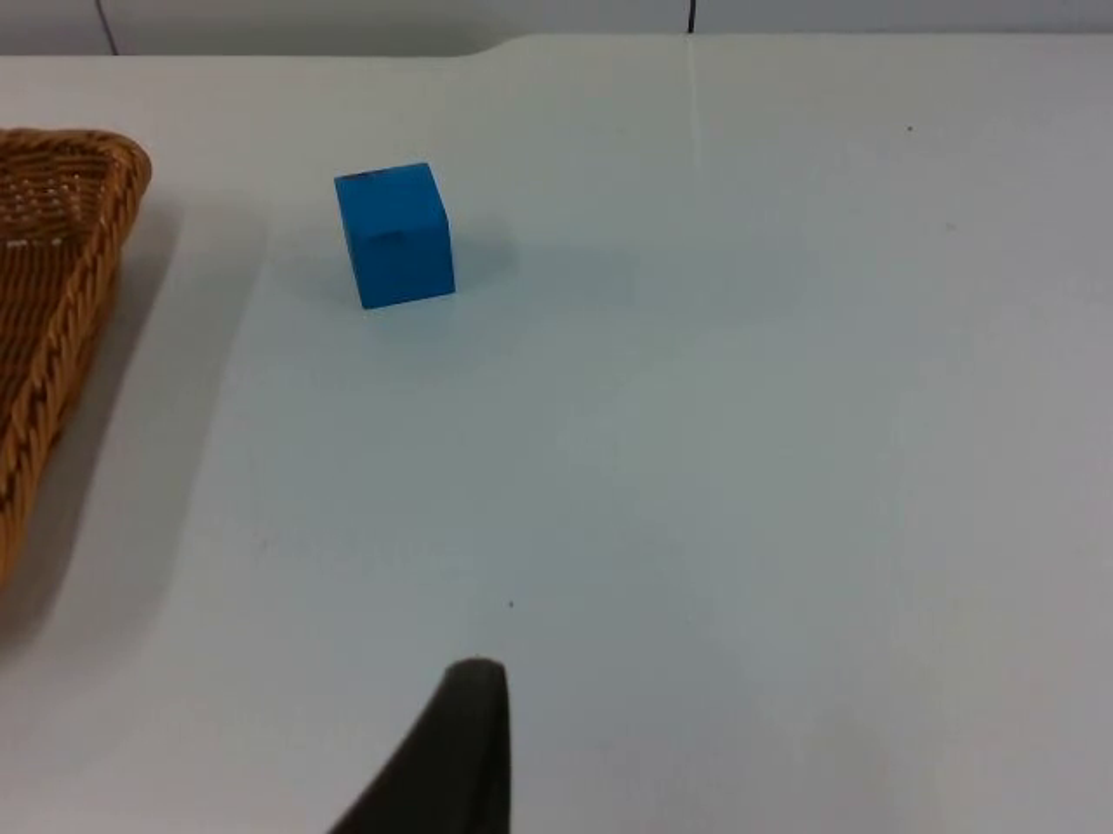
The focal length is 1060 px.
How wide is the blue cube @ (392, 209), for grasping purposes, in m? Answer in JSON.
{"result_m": 0.05}

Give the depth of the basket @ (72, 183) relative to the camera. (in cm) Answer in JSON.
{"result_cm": 55}

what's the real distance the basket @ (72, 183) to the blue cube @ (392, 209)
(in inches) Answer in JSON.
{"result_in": 7}

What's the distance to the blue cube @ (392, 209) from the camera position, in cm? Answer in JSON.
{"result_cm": 53}

